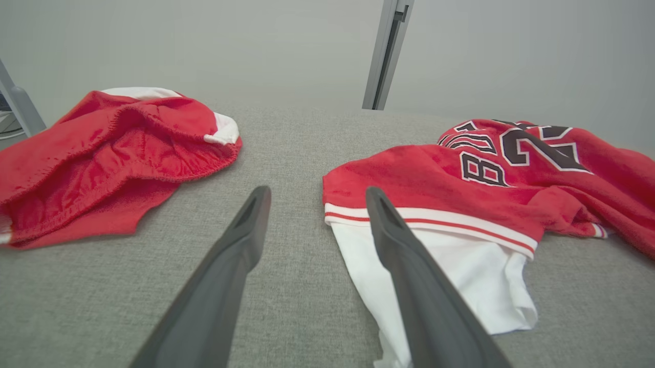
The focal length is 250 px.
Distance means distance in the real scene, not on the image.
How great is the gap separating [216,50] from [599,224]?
0.745 metres

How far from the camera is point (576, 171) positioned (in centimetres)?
22.0

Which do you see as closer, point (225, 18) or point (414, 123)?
point (414, 123)

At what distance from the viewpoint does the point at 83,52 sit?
1.980 feet

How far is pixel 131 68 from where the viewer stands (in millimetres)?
632

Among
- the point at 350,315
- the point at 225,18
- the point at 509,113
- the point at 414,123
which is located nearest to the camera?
the point at 350,315

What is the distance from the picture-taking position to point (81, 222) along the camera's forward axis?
17.2 centimetres

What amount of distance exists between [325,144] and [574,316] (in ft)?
0.844

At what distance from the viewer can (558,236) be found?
212 millimetres

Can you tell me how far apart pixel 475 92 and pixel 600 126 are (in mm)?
437

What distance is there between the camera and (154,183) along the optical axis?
0.202 meters

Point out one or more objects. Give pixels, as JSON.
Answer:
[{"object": "garment", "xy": [460, 179]}, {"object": "white hem", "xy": [451, 275]}]

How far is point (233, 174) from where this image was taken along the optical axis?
234mm

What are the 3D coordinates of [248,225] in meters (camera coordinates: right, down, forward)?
(-0.025, 0.016, 0.080)

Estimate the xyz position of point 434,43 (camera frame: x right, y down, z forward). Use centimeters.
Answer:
(26.7, -32.8, 60.7)

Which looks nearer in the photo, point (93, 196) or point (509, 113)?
point (93, 196)

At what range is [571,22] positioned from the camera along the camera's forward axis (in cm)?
56.1

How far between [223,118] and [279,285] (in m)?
0.209
